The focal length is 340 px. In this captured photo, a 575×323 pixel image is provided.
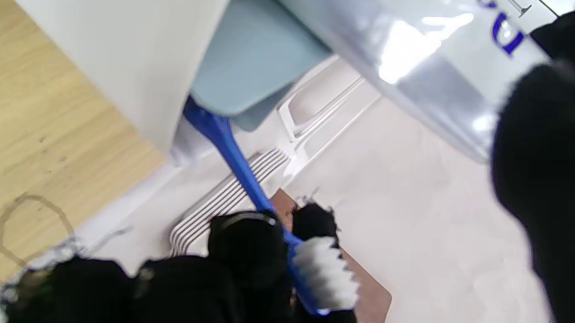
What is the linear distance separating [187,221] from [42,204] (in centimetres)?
20.6

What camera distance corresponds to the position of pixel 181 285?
77mm

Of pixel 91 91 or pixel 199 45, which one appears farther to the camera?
pixel 91 91

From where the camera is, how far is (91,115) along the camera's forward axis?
24.7 cm

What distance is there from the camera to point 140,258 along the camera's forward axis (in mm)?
434

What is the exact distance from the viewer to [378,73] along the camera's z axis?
11.1 cm

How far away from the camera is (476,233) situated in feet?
2.026

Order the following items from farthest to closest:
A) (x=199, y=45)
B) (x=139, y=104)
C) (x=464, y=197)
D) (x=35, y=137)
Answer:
(x=464, y=197) > (x=35, y=137) > (x=139, y=104) > (x=199, y=45)

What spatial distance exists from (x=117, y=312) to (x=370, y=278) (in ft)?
1.617

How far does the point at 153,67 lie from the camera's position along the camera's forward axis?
0.259 ft

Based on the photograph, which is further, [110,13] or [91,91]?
[91,91]

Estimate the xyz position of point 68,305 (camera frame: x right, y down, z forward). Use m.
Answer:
(-0.048, 0.032, 0.068)

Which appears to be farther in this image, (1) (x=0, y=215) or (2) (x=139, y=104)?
(1) (x=0, y=215)

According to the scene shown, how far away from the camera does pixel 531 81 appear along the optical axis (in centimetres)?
10.5

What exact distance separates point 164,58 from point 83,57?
42 millimetres

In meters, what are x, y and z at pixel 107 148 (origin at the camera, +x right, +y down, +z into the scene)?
(-0.166, -0.012, 0.298)

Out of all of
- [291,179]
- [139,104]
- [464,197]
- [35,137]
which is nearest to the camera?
[139,104]

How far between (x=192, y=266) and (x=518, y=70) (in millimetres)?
108

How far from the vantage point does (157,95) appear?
0.271 feet

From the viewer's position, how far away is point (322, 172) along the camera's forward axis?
57.7 cm

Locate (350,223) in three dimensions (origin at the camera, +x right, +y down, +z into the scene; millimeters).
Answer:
(102, 103, 551)

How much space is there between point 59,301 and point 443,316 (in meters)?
0.586
